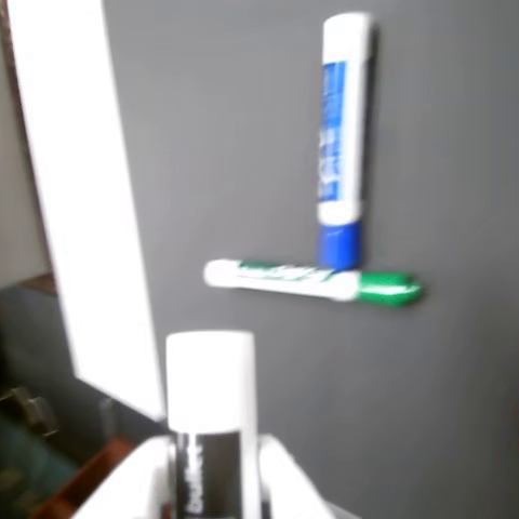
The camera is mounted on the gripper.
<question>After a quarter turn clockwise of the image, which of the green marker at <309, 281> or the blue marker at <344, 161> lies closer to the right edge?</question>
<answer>the blue marker</answer>
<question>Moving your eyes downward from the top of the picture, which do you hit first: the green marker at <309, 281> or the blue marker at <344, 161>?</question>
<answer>the blue marker</answer>
